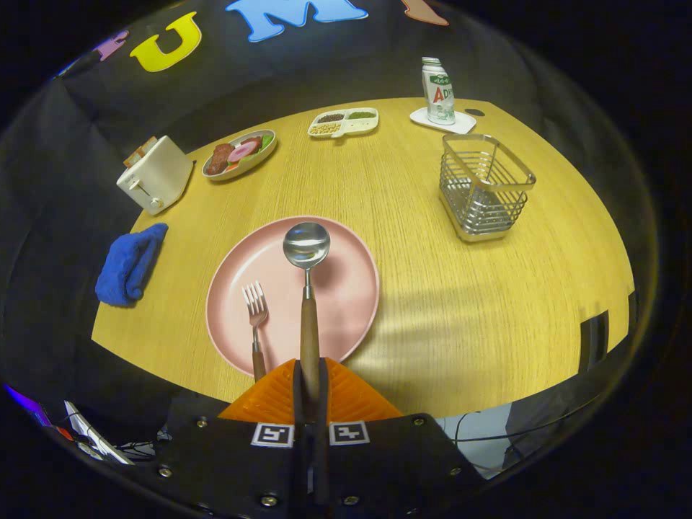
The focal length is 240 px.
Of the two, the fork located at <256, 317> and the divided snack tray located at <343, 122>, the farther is the divided snack tray.
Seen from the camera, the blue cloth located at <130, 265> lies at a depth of 302 millimeters.
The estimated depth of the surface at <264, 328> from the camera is 246 millimeters.
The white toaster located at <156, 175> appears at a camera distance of 380 millimeters.
